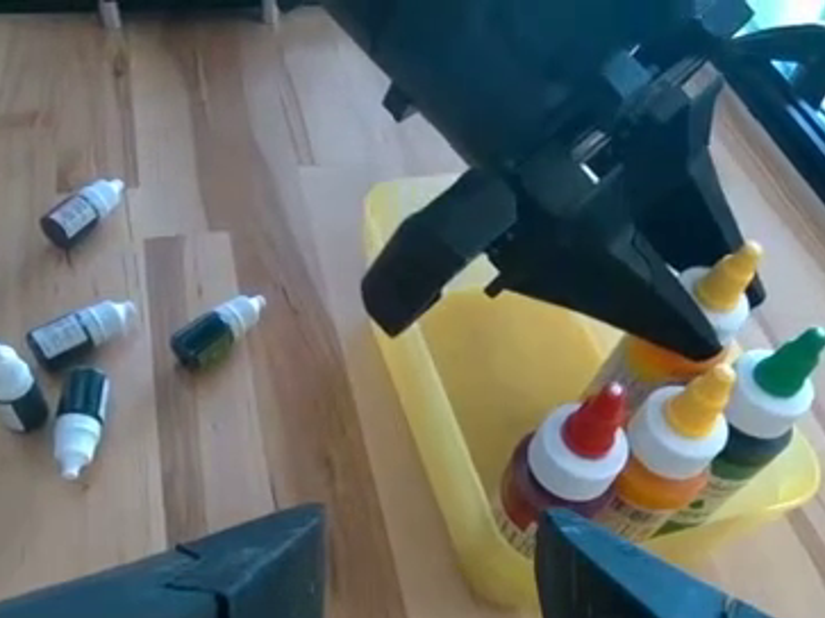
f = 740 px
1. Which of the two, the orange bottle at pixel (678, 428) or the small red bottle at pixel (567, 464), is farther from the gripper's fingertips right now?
The orange bottle.
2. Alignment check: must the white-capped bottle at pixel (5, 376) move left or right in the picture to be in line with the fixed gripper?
Right.
